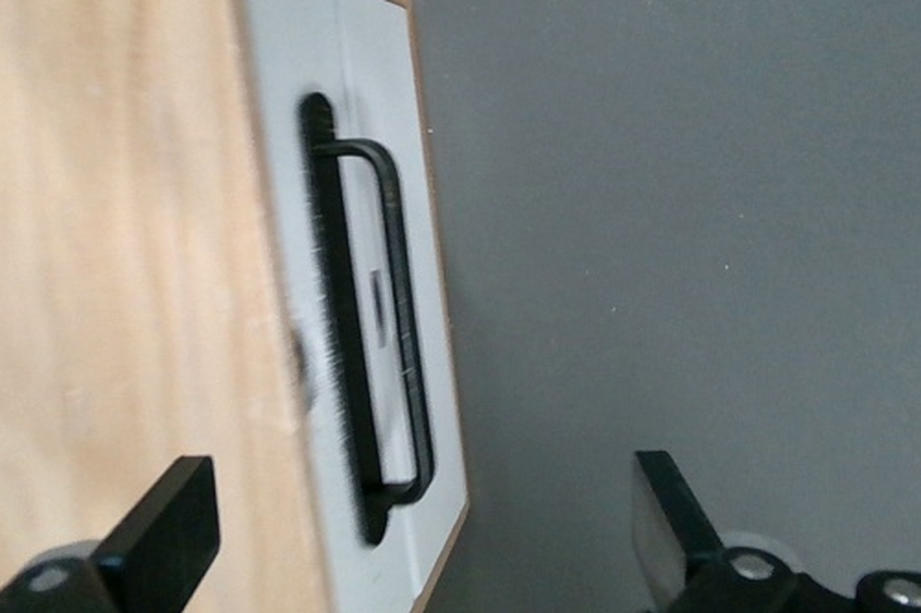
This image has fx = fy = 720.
Q: What does the handle near (382, 497) measure across, in meters?
A: 0.036 m
Q: Give me the range from the camera to the handle near (382, 497). I need it in meters.
A: 0.323 m
Q: What is the longest measurement of the handle near (382, 497), in meters?
A: 0.167 m
